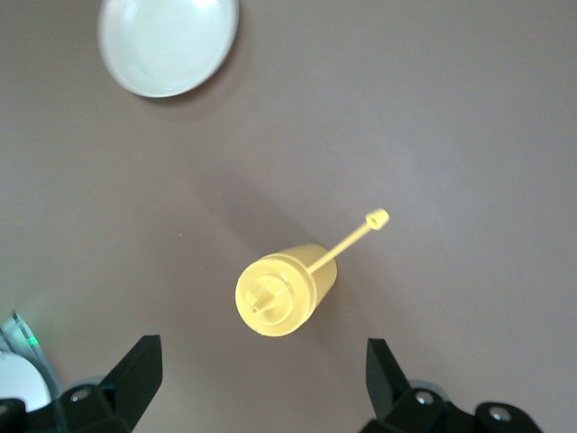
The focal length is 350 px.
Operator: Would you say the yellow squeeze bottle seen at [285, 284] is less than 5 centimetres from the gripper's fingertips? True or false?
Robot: false
